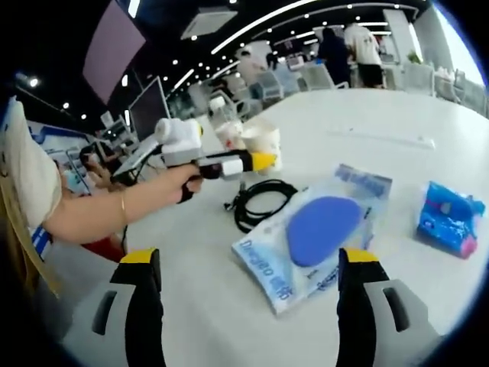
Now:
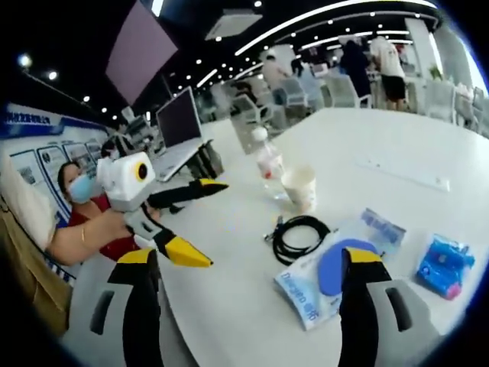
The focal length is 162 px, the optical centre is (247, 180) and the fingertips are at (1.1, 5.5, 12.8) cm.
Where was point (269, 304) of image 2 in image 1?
[228, 279]
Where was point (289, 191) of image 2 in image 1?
[247, 141]
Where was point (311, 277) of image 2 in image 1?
[278, 244]
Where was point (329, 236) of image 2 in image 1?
[298, 195]
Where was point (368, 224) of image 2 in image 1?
[345, 180]
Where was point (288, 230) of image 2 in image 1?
[252, 198]
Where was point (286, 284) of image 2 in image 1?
[246, 253]
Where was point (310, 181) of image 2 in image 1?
[272, 131]
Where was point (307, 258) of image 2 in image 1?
[272, 222]
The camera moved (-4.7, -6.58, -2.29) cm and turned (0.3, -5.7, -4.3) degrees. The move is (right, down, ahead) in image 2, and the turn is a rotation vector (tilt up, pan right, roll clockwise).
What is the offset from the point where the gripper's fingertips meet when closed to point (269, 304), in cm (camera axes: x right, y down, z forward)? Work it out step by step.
Match in image 1: (228, 279)
Lens distortion: too large to triangulate
Depth ≈ 19.5 cm
Right of the camera ≈ 3.3 cm
Down from the camera ≈ 19.2 cm
From the fingertips = (right, down, depth) - fingertips = (3.3, 19.2, 19.5) - (1.1, 5.5, 12.8) = (2.2, 13.7, 6.7) cm
Would the fingertips close on that exact spot? no
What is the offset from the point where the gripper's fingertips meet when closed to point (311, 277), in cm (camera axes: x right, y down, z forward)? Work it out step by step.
Match in image 1: (278, 244)
Lens distortion: too large to triangulate
Depth ≈ 20.2 cm
Right of the camera ≈ 9.7 cm
Down from the camera ≈ 14.8 cm
From the fingertips = (right, down, depth) - fingertips = (9.7, 14.8, 20.2) - (1.1, 5.5, 12.8) = (8.6, 9.3, 7.4) cm
Would the fingertips close on that exact spot? no
